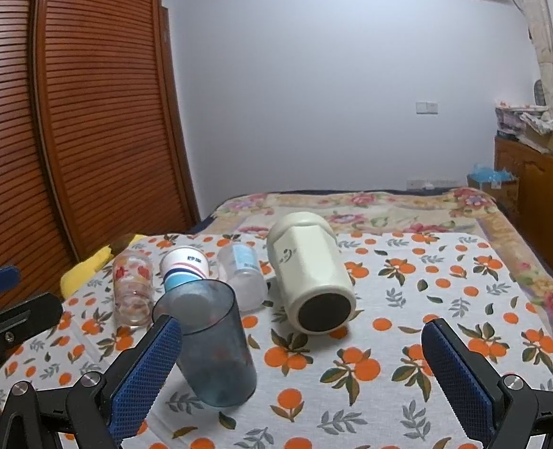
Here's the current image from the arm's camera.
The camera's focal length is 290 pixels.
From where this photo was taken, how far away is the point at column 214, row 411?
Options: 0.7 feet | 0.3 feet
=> 0.7 feet
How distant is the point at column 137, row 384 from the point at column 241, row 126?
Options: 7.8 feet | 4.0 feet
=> 7.8 feet
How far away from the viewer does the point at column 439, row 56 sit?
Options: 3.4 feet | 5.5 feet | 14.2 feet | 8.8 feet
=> 5.5 feet
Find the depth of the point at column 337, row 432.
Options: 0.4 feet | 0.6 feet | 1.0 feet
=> 0.6 feet
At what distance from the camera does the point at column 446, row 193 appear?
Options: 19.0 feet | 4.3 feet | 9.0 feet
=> 4.3 feet
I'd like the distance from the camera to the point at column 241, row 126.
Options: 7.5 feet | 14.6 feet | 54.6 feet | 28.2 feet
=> 7.5 feet
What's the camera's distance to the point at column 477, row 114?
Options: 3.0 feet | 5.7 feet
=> 5.7 feet
